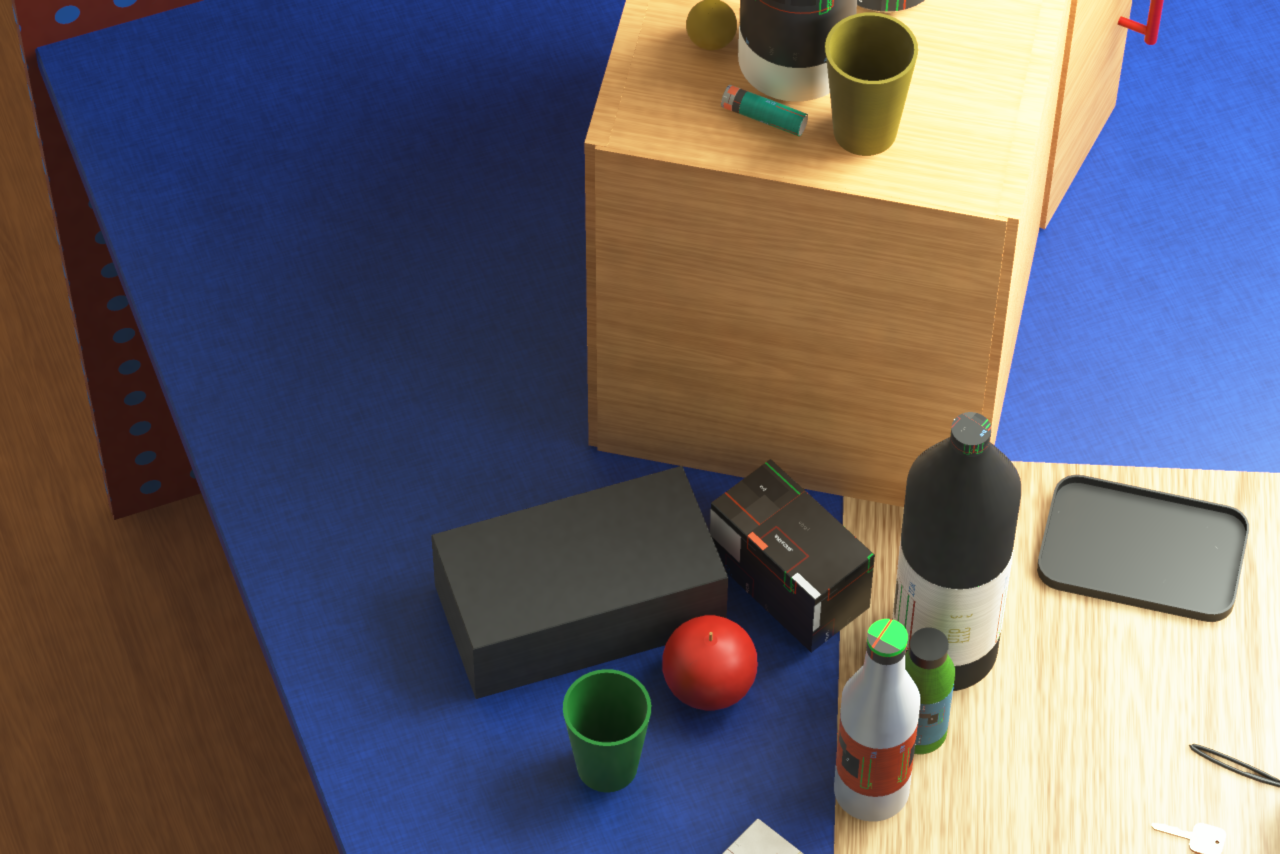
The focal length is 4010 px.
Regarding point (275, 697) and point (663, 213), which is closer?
point (663, 213)

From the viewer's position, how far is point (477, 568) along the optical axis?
10.501 ft

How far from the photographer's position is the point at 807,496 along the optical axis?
3235 mm

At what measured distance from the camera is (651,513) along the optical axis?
10.600 feet

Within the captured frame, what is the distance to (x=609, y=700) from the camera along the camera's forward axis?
3.16 m

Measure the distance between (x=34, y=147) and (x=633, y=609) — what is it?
5.135ft

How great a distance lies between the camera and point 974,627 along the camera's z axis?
10.337ft

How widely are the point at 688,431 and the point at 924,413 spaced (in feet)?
0.69

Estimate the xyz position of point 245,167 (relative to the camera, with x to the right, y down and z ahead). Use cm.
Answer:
(-34.7, -22.8, 352.8)

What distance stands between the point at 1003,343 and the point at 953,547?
18.3cm

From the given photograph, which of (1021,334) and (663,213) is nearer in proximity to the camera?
(663,213)

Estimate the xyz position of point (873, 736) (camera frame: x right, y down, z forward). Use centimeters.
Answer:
(17.8, 23.6, 305.0)

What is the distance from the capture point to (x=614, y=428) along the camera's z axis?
332.6cm

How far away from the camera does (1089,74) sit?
11.157 feet

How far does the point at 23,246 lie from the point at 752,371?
1.46 m

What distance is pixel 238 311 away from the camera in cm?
344.0

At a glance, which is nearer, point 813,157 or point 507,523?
point 813,157
